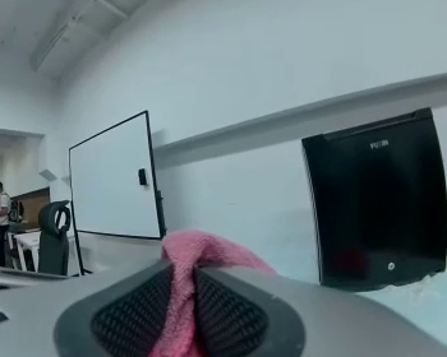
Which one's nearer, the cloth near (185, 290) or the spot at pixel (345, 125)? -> cloth near (185, 290)
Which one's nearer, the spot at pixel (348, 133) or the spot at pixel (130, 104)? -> spot at pixel (348, 133)
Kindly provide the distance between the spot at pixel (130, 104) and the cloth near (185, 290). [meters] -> 1.70
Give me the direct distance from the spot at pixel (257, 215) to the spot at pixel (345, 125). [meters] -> 0.74
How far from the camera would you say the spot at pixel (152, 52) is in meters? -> 1.34
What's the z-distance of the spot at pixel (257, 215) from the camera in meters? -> 1.23
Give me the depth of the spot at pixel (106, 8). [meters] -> 1.30
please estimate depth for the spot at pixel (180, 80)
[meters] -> 1.25
